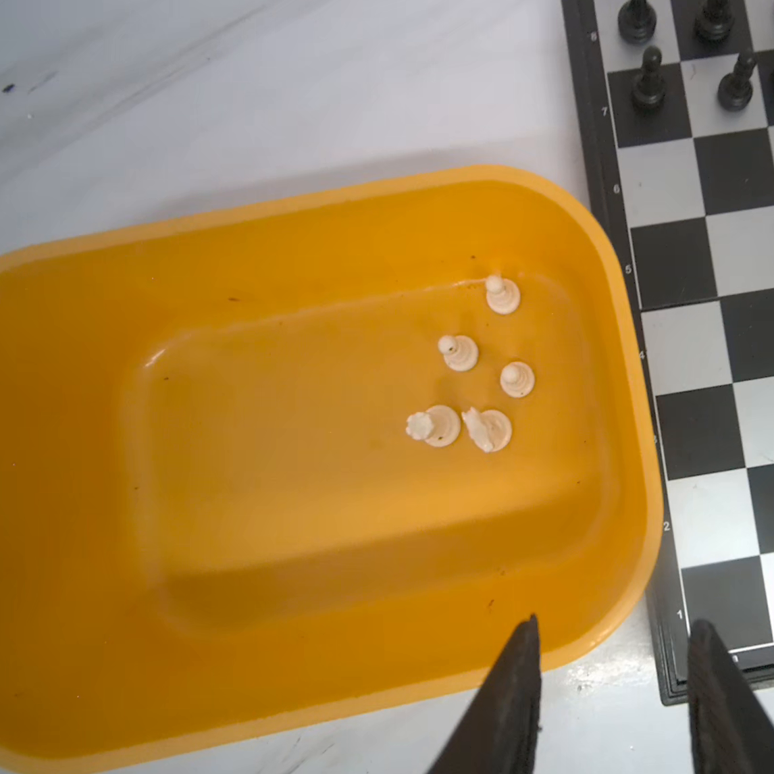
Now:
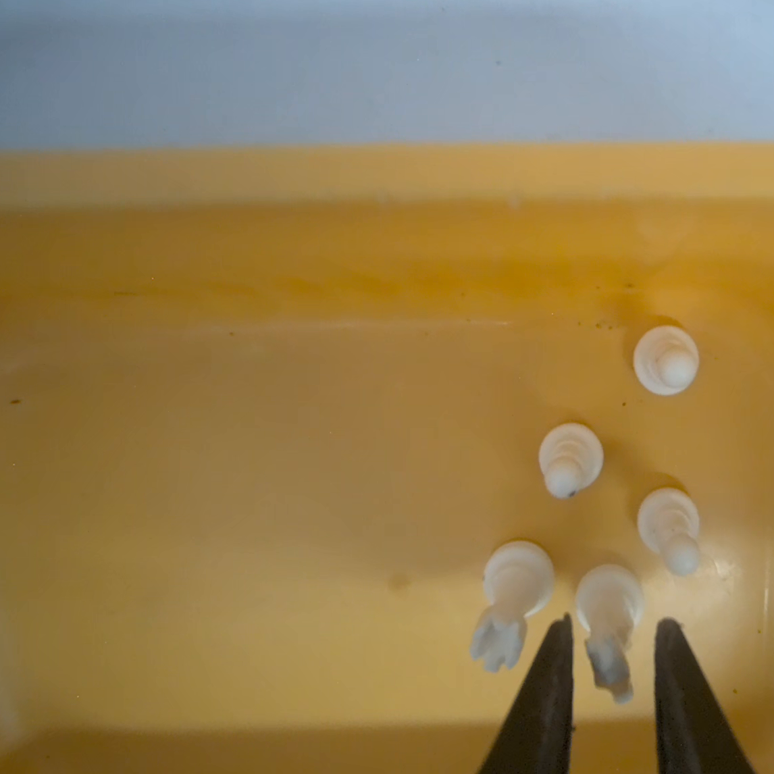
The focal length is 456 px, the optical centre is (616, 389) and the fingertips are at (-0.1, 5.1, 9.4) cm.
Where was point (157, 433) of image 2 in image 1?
[242, 382]
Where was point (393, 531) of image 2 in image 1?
[371, 413]
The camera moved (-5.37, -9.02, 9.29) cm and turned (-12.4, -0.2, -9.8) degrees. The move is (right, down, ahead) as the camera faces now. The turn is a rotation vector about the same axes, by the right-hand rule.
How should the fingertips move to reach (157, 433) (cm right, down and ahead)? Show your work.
Same point in image 1: (242, 382)
Lens distortion: small
Without the rotation = (242, 382) rotated by (12.4, 0.2, 9.8) degrees = (244, 215)
Disparity in y = 215 - 433 = -218 px
Pixels from centre = 215 - 389 = -174 px
Depth = (focal length * move down - pixels from centre * move ahead) / disparity = (456 * (-9.02) - (-174) * 9.29) / (-218) = (-4113.12 - (-1616.46)) / (-218) = -2496.66 / (-218) = 11.5 cm
Right of the camera = (x - centre x) * depth / focal length = (157 - 616) * 11.5 / 456 = -11.6 cm
Down from the camera = (y - centre y) * depth / focal length = (433 - 389) * 11.5 / 456 = 1.1 cm
From the fingertips = (right, down, depth) - fingertips = (-11.6, 1.1, 11.5) - (-0.1, 5.1, 9.4) = (-11.5, -4.0, 2.1) cm
Is that point where the fingertips would close? no
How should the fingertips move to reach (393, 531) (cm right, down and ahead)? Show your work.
Same point in image 1: (371, 413)
Lens distortion: small
Without the rotation = (371, 413) rotated by (12.4, 0.2, 9.8) degrees = (376, 271)
Disparity in y = 271 - 531 = -260 px
Pixels from centre = 271 - 389 = -118 px
Depth = (focal length * move down - pixels from centre * move ahead) / disparity = (456 * (-9.02) - (-118) * 9.29) / (-260) = (-4113.12 - (-1096.22)) / (-260) = -3016.9 / (-260) = 11.6 cm
Right of the camera: about -5.7 cm
Down from the camera: about 3.4 cm
From the fingertips = (right, down, depth) - fingertips = (-5.7, 3.4, 11.6) - (-0.1, 5.1, 9.4) = (-5.6, -1.7, 2.2) cm
Is that point where the fingertips would close? no
